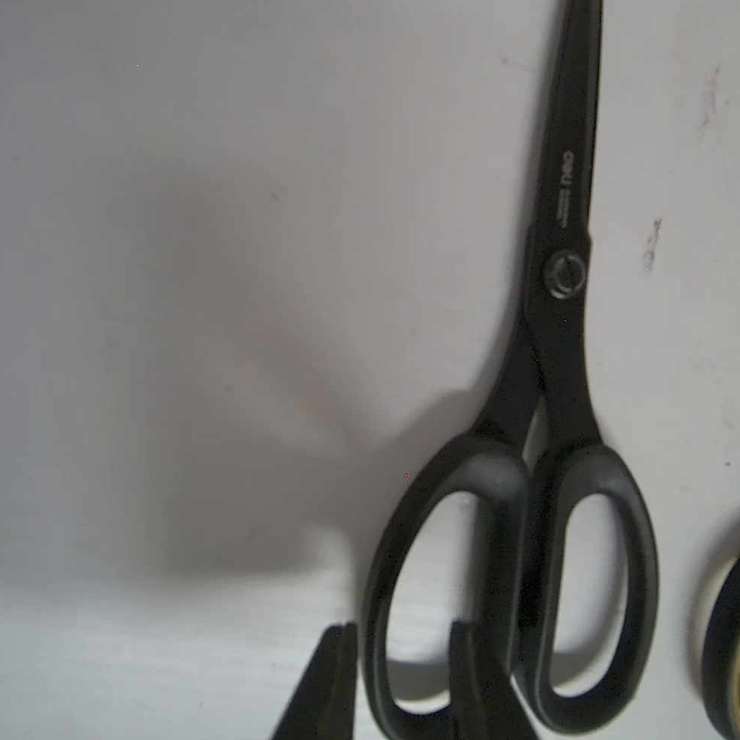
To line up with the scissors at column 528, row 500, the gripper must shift right.
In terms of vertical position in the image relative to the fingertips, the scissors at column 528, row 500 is further up.
